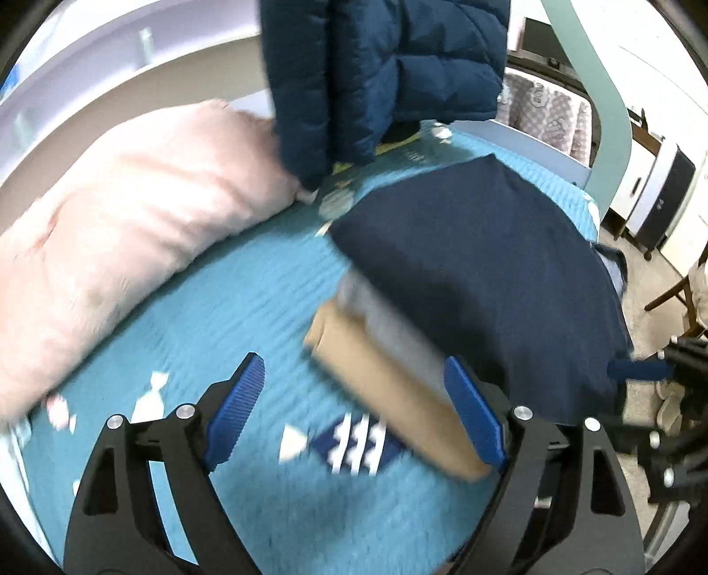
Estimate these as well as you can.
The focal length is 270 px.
Question: What is the depth value of point <373, 129>? Use centimetres. Leave out the unit.
Answer: 30.1

Question: What is the depth value of point <136, 187>? Use centimetres. Leave out the unit.
Answer: 26.1

Question: What is the depth value of point <262, 90>? Use centimetres. Leave out the unit.
Answer: 76.6

Question: What is the depth value of point <281, 316>? Use centimetres. Leave out the unit.
Answer: 34.3

Question: What is the depth value of point <484, 417>? Use centimetres. Leave out the unit.
Answer: 6.9

